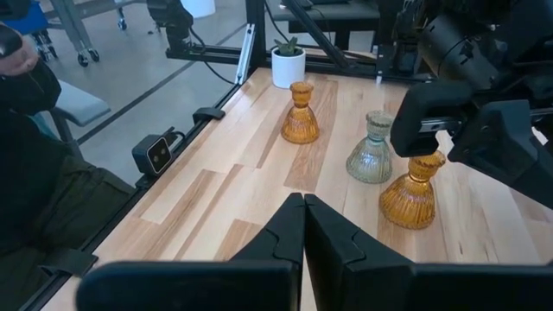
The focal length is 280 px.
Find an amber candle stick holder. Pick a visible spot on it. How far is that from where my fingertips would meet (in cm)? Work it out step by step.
Where the fingertips would meet: at (304, 205), depth ≈ 10.9 cm
Amber candle stick holder: at (300, 126), depth ≈ 47.2 cm
Forward = object depth − fingertip depth = 47.2 − 10.9 = 36.3 cm
Right of the fingertips ≈ 2.9 cm
Down from the fingertips ≈ -7.0 cm
Straight-line distance = √(forward² + right² + down²) = √(36.3² + 2.9² + (-7.0)²) = 37.1 cm
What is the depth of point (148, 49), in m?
3.049
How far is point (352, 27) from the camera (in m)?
0.912
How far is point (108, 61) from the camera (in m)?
2.819
